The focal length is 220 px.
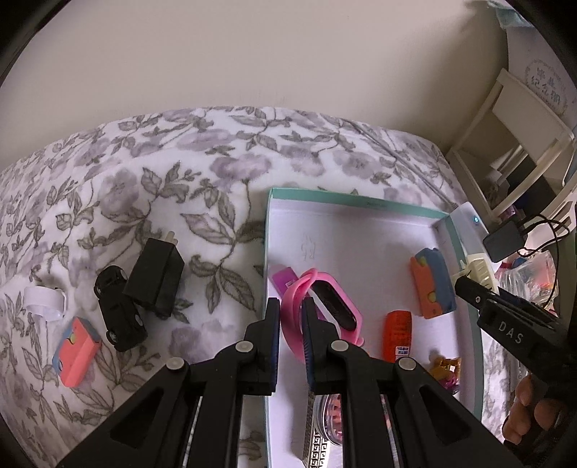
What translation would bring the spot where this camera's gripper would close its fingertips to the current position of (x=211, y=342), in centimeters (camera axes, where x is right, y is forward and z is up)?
(-6.0, 2.6, -4.0)

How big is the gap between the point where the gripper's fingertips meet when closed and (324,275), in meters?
0.029

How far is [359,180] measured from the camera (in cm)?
26.2

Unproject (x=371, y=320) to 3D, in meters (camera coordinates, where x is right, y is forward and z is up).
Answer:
(0.075, 0.181, -0.066)

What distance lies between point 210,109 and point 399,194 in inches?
12.45

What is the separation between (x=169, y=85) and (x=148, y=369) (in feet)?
1.309

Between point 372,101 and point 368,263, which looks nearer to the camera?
point 368,263

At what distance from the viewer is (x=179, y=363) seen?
6.1cm

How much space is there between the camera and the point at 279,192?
0.200 m

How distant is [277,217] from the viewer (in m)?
0.213

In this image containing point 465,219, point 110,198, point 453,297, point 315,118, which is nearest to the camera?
point 453,297

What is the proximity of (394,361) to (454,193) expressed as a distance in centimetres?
32.6

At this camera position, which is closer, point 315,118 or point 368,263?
point 368,263

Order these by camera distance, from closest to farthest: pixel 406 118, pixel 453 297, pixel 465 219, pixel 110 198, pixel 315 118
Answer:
pixel 453 297, pixel 110 198, pixel 465 219, pixel 315 118, pixel 406 118

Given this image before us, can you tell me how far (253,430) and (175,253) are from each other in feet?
0.504

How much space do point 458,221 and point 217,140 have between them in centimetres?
35.7

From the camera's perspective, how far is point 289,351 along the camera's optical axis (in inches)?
6.33

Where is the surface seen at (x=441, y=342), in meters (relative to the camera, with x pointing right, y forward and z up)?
(0.165, 0.178, -0.102)

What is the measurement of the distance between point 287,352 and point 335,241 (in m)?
0.113

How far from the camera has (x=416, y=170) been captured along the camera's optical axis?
0.294 m

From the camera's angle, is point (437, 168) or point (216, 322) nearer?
point (216, 322)

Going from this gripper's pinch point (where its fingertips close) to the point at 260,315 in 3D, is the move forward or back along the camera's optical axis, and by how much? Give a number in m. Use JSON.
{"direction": "forward", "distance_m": 0.043}

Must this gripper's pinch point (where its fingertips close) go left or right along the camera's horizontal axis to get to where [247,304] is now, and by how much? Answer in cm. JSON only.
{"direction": "left", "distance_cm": 3.3}

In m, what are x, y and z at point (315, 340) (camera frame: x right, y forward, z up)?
(0.011, 0.080, -0.036)

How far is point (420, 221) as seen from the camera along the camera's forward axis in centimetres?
24.0

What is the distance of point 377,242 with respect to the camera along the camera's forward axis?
220 mm

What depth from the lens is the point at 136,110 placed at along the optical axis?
27.4cm
